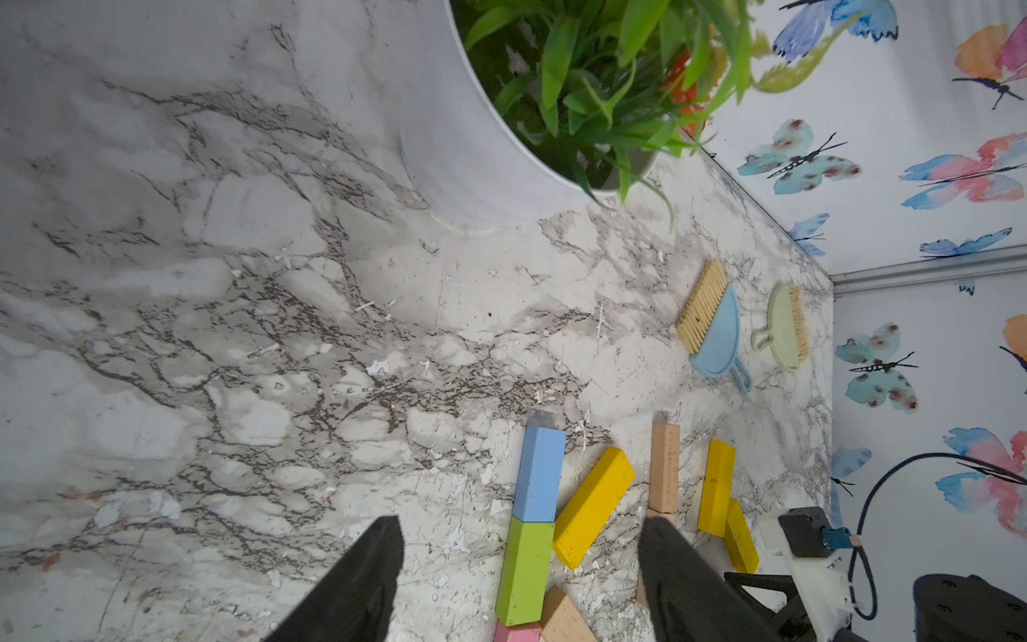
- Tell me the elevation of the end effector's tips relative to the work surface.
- 5.7 inches.
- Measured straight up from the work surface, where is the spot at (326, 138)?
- 0.0 inches.
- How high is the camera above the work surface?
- 8.9 inches.
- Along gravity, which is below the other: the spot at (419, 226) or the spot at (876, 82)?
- The spot at (419, 226).
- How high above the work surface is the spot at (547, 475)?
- 0.6 inches.
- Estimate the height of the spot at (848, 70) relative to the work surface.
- 5.1 inches.
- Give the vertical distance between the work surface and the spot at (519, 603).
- 0.6 inches.
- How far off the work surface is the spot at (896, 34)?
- 6.5 inches.
